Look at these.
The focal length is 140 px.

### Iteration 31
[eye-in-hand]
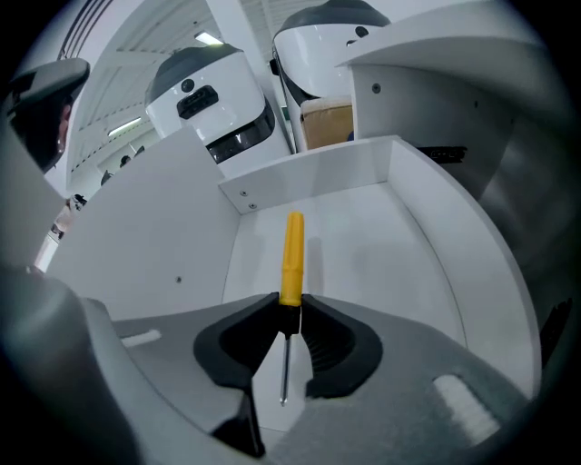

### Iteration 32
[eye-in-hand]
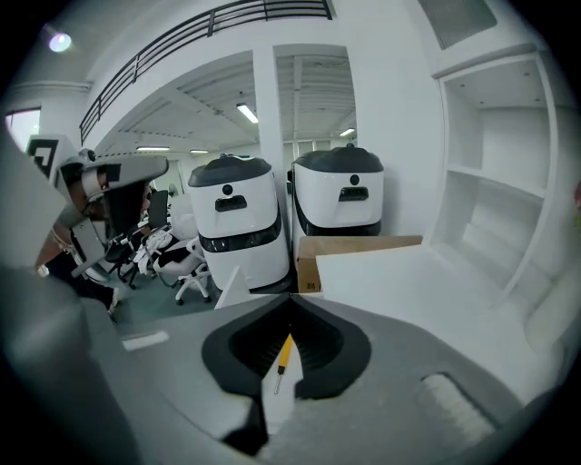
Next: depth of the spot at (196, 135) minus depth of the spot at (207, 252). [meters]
approx. 2.511 m
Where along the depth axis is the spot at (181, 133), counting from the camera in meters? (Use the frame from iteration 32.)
approx. 2.726 m
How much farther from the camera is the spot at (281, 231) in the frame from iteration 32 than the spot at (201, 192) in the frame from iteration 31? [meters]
0.710 m
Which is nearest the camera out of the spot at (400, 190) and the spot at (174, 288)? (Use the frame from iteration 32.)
the spot at (400, 190)
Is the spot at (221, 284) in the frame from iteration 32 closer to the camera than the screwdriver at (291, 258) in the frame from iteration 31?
no
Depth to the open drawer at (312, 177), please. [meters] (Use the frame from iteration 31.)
approx. 0.206 m
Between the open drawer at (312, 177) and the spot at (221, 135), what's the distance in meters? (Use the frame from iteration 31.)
approx. 0.497 m
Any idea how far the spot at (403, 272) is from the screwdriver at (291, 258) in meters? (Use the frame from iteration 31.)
approx. 0.130 m
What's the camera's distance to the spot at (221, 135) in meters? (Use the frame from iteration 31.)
approx. 0.455 m
